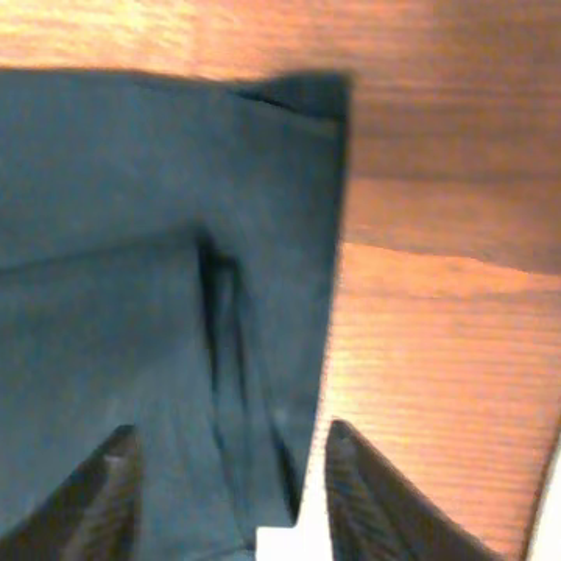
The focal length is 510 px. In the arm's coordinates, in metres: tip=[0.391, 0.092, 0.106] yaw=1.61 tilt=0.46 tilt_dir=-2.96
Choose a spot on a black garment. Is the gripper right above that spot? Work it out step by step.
Black garment: at (35, 240)
Where the gripper would land: (249, 369)
Error right in the picture: about -0.092 m
Error up in the picture: about 0.054 m
Picture right, in the arm's axes = (cos(yaw), sin(yaw)) = (cos(1.61), sin(1.61)) = (-0.039, 0.999)
Picture up, in the arm's axes = (-sin(yaw), cos(yaw)) = (-0.999, -0.039)
Move = error right * picture right + error up * picture up = -0.092 * (-0.039, 0.999) + 0.054 * (-0.999, -0.039) = (-0.050, -0.094) m
Target = tip + move = (0.391, 0.092) + (-0.050, -0.094) = (0.341, -0.002) m
Length of the move = sqrt((-0.050)^2 + (-0.094)^2) = 0.106 m
Lined up (within 0.02 m)? 0.106 >= 0.02, so no
